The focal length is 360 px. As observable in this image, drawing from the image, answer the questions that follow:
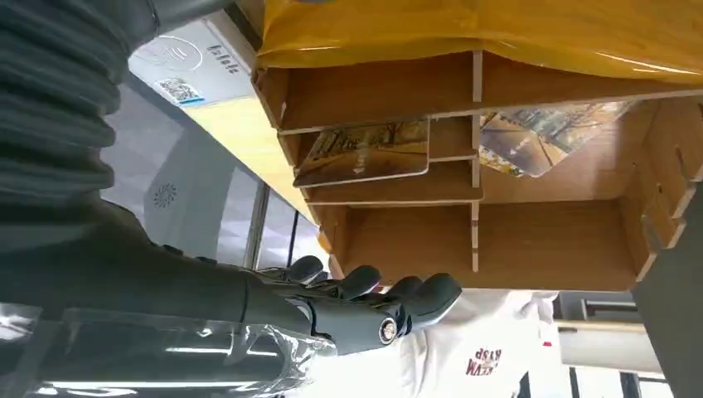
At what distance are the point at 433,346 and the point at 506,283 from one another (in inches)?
22.72

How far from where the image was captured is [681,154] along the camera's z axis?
0.171m

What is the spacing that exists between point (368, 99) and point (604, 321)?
8.835 ft

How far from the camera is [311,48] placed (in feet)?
0.525

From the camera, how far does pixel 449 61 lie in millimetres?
170

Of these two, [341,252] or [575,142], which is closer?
[575,142]

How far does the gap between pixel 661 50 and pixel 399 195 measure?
0.407 ft

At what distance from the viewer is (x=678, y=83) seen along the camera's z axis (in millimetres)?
136

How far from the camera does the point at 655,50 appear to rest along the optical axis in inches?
5.18

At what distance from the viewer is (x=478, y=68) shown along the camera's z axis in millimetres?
149

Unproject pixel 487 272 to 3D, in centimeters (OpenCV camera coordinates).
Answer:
(9.2, 4.8, 24.3)

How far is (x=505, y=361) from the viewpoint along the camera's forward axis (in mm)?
767

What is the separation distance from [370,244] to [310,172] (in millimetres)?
136

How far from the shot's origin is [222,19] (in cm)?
19.1

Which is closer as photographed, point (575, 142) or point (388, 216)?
point (575, 142)

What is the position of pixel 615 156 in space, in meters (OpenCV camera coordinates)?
(0.159, -0.027, 0.214)

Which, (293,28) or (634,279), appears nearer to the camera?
(293,28)
